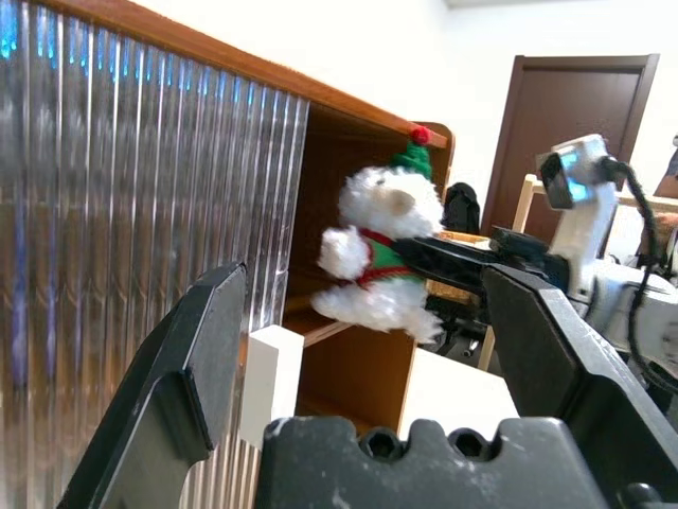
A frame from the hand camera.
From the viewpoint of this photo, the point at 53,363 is 16.1 cm away.
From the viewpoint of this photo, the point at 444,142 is 36.3 cm away.
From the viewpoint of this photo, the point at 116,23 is 15.0 cm away.
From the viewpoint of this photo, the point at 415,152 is 34.5 cm away.
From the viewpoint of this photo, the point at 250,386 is 24.1 cm away.
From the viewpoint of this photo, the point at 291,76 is 23.1 cm away.
